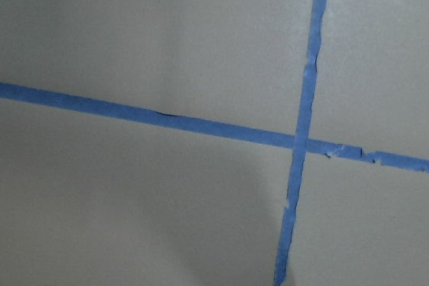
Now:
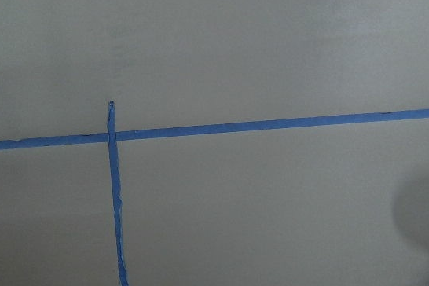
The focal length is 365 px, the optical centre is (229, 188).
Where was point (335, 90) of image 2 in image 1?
[91, 57]
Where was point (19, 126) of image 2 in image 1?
out of view
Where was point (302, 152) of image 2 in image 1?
[7, 143]
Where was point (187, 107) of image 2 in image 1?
out of view
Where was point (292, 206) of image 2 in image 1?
out of view
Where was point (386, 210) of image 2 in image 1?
[127, 268]
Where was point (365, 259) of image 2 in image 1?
out of view
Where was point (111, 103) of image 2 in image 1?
out of view
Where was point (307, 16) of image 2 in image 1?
out of view
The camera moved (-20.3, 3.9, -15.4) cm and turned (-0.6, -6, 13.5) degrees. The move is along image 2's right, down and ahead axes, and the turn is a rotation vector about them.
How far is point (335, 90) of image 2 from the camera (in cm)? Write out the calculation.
Same point in image 1: (91, 57)
Lens distortion: small
Corrected for the turn = (91, 57) rotated by (0.6, 6, -13.5) degrees = (107, 88)
Parallax in x = 107 - 335 = -228 px
Pixels from centre = 107 - 229 = -122 px
Depth = (focal length * move right - pixels from centre * move ahead) / parallax = (365 * (-20.3) - (-122) * (-15.4)) / (-228) = (-7409.5 - 1878.8) / (-228) = -9288.3 / (-228) = 40.7 cm
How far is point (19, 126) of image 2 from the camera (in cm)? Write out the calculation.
Same point in image 1: out of view, so can't triangulate
Estimated depth: about 39.7 cm
